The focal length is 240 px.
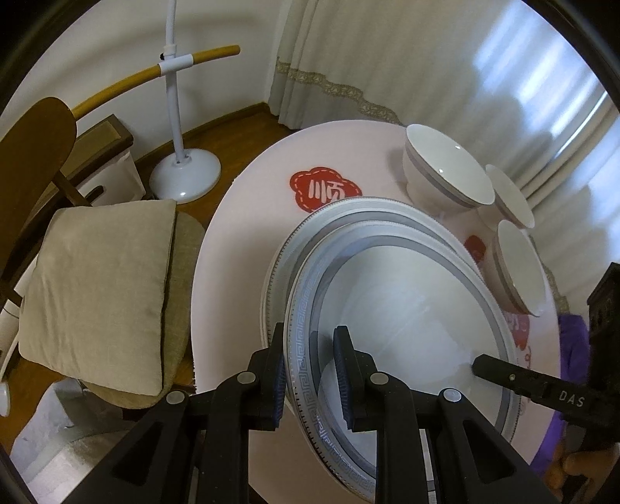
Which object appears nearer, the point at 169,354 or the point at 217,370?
the point at 217,370

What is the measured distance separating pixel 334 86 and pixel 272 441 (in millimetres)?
1357

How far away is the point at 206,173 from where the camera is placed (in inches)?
40.23

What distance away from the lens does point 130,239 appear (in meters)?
0.404

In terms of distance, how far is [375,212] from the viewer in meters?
0.176

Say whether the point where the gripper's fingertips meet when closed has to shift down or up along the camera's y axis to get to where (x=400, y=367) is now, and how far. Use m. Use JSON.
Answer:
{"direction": "down", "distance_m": 0.031}

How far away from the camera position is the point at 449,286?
17.8 centimetres

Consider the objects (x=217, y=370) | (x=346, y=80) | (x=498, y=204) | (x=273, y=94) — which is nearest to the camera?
(x=217, y=370)

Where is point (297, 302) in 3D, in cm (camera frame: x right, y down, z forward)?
(-0.7, 1.6, 12.1)

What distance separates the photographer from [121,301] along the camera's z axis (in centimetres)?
35.7

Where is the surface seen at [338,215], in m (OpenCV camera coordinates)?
(0.019, -0.037, 0.163)

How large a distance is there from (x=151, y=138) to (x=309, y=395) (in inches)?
55.64

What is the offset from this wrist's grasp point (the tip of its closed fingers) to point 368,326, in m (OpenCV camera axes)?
(0.037, 0.002, 0.020)

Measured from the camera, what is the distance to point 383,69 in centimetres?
78.1

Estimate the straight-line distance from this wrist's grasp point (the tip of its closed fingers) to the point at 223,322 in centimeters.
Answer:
7.3

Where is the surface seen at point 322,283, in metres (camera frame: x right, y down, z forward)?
(0.006, 0.008, 0.137)

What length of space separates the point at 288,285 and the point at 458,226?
0.282 m

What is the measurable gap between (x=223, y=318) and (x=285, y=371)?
86 mm

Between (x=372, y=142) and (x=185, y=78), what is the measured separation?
3.878ft

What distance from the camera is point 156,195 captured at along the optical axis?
0.947 metres

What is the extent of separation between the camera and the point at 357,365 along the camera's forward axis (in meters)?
0.088

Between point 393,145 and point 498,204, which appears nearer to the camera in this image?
point 498,204

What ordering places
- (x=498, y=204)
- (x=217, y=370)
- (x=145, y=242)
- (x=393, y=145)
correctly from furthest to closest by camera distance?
(x=145, y=242), (x=393, y=145), (x=498, y=204), (x=217, y=370)

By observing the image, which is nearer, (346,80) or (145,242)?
(145,242)

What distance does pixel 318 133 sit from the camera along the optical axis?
0.292m

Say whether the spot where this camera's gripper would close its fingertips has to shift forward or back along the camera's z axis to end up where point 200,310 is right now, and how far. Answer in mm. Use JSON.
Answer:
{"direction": "forward", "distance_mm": 35}
